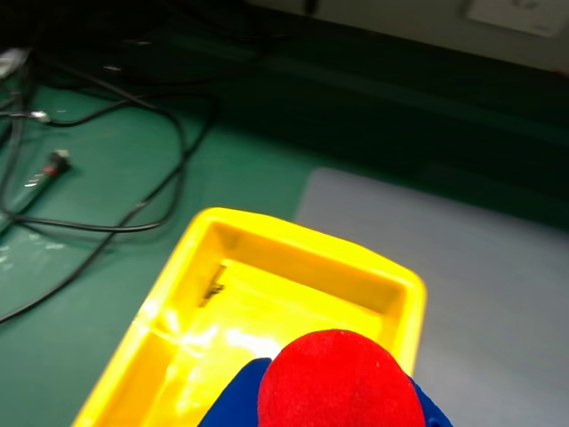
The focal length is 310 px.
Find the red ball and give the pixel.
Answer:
(340, 382)

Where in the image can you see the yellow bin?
(205, 258)

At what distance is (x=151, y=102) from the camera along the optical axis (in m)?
0.311
